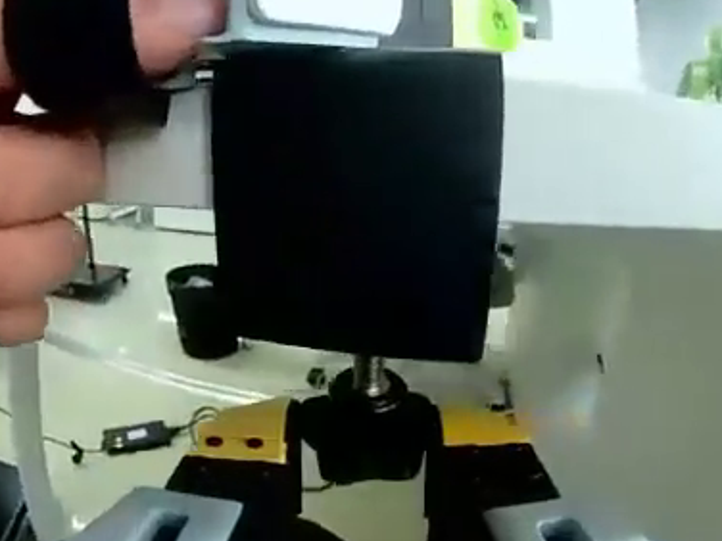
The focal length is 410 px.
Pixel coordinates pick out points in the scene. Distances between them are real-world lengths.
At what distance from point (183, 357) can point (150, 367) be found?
5.19 inches

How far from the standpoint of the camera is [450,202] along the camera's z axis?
2.42 inches

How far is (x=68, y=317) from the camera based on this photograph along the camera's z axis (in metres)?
1.487

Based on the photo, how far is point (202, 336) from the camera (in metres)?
1.362

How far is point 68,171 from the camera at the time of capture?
0.205 ft

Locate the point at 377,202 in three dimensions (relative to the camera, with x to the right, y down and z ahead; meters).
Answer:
(0.003, -0.011, 0.064)

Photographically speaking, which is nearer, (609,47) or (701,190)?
(701,190)

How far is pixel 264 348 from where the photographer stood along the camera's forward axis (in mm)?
1465

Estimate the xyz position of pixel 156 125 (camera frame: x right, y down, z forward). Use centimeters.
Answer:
(-4.1, -2.7, 6.9)

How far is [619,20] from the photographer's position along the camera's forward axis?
6.919ft

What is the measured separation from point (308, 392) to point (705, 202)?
4.141ft

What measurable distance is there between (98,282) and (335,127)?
85.50 inches

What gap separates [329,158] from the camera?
6.3cm

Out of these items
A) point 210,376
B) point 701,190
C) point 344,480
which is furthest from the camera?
point 210,376

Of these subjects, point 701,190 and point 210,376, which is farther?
point 210,376

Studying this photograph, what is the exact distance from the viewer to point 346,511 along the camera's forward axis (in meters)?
0.788

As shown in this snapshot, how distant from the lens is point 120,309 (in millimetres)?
1641

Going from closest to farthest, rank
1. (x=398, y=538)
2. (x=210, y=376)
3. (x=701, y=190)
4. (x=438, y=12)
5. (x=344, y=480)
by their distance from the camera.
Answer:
1. (x=701, y=190)
2. (x=438, y=12)
3. (x=344, y=480)
4. (x=398, y=538)
5. (x=210, y=376)

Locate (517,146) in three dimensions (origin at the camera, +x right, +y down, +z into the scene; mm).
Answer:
(25, -19, 59)

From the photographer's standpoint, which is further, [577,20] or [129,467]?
[577,20]

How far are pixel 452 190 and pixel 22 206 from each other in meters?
0.075

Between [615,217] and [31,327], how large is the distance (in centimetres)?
11.8

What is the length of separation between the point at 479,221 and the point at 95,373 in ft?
4.931
